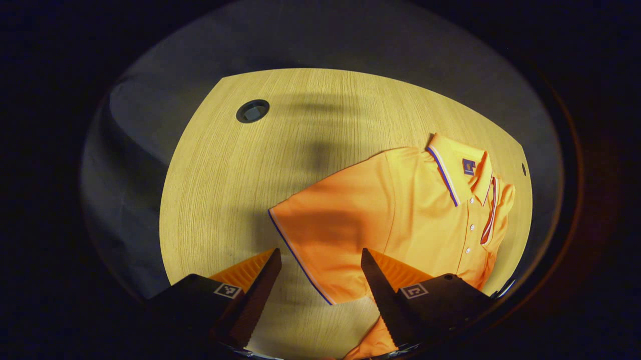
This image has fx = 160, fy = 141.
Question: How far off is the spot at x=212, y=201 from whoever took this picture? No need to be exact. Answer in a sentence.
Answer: The distance from the camera to the spot at x=212, y=201 is 0.20 m.

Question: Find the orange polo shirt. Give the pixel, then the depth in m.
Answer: x=420, y=215, 0.20 m

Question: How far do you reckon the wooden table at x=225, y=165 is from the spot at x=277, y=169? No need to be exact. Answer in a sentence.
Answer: A straight line from the wooden table at x=225, y=165 to the spot at x=277, y=169 would be 0.09 m long.

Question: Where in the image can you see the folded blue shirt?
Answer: I can't tell, because I don't see any folded blue shirt.

